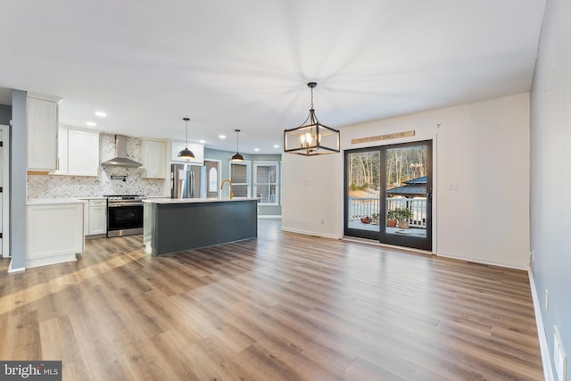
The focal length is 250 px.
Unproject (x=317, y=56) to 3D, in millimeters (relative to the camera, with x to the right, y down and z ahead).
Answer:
(332, -1402, 2627)

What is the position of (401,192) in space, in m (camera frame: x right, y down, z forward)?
(2.27, 0.03, 4.92)

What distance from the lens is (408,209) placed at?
4902 millimetres

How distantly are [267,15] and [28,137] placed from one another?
391 cm

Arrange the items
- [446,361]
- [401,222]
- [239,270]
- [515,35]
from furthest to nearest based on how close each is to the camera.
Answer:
1. [401,222]
2. [239,270]
3. [515,35]
4. [446,361]

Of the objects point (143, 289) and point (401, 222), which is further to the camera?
point (401, 222)

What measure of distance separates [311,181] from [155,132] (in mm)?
4023

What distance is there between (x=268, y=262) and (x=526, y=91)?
4452mm

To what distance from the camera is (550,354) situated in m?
1.60

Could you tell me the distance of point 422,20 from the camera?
205cm

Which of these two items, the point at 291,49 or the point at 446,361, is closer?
the point at 446,361

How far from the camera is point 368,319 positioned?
2223mm

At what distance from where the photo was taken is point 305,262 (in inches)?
154

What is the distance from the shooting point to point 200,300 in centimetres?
258

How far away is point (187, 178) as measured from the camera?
7.24 m

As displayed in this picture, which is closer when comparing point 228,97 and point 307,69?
point 307,69

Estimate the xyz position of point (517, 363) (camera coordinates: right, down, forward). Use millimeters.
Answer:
(1545, 1155, 1674)

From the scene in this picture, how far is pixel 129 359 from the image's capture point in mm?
1696

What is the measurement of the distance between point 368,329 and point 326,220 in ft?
12.8

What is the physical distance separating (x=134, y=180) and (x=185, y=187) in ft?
4.19

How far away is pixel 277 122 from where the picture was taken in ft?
17.4

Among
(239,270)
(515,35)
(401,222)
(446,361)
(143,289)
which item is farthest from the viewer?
(401,222)

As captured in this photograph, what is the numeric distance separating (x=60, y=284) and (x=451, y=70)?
526 centimetres
